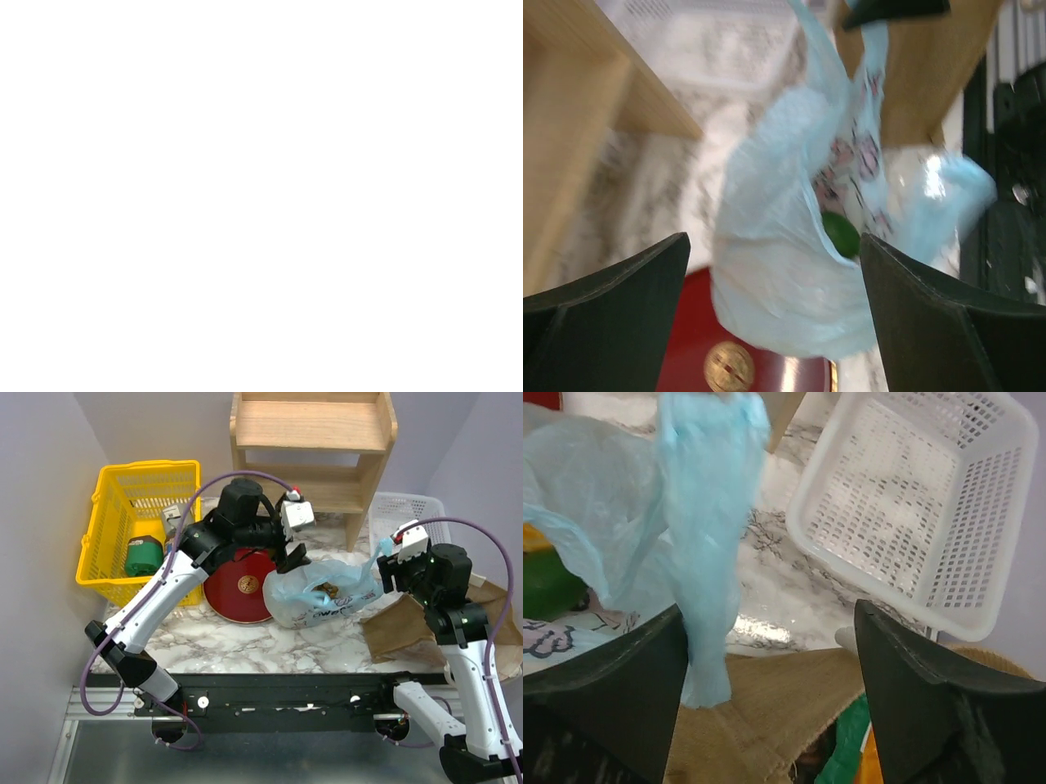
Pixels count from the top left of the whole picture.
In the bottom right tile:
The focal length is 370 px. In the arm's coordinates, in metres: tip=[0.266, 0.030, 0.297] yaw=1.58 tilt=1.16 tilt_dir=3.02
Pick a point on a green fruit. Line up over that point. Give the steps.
Green fruit: at (535, 586)
Spot straight below the gripper: (707, 642)
Error right in the image ≈ -0.160 m
Error up in the image ≈ 0.045 m
Image right, in the arm's axes = (cos(yaw), sin(yaw)) = (cos(1.58), sin(1.58)) = (-0.009, 1.000)
Image up, in the arm's axes = (-sin(yaw), cos(yaw)) = (-1.000, -0.009)
Move = error right * image right + error up * image up = -0.160 * (-0.009, 1.000) + 0.045 * (-1.000, -0.009) = (-0.044, -0.160) m
Target = tip + move = (0.266, 0.030) + (-0.044, -0.160) = (0.222, -0.130) m
Length of the move = sqrt((-0.044)^2 + (-0.160)^2) = 0.166 m
Lined up before moving (within 0.02 m)? 0.166 >= 0.02, so no
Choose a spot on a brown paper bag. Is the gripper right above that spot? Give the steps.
Brown paper bag: at (767, 708)
Spot straight below the gripper: (707, 642)
Error right in the image ≈ 0.024 m
Error up in the image ≈ -0.050 m
Image right, in the arm's axes = (cos(yaw), sin(yaw)) = (cos(1.58), sin(1.58)) = (-0.009, 1.000)
Image up, in the arm's axes = (-sin(yaw), cos(yaw)) = (-1.000, -0.009)
Move = error right * image right + error up * image up = 0.024 * (-0.009, 1.000) + (-0.050) * (-1.000, -0.009) = (0.050, 0.024) m
Target = tip + move = (0.266, 0.030) + (0.050, 0.024) = (0.316, 0.054) m
Length of the move = sqrt(0.050^2 + 0.024^2) = 0.055 m
Lined up (within 0.02 m)? 0.055 >= 0.02, so no
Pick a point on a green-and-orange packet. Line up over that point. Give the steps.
Green-and-orange packet: at (852, 757)
Spot straight below the gripper: (707, 642)
Error right in the image ≈ 0.089 m
Error up in the image ≈ -0.088 m
Image right, in the arm's axes = (cos(yaw), sin(yaw)) = (cos(1.58), sin(1.58)) = (-0.009, 1.000)
Image up, in the arm's axes = (-sin(yaw), cos(yaw)) = (-1.000, -0.009)
Move = error right * image right + error up * image up = 0.089 * (-0.009, 1.000) + (-0.088) * (-1.000, -0.009) = (0.087, 0.090) m
Target = tip + move = (0.266, 0.030) + (0.087, 0.090) = (0.353, 0.120) m
Length of the move = sqrt(0.087^2 + 0.090^2) = 0.125 m
Lined up before moving (within 0.02 m)? 0.125 >= 0.02, so no
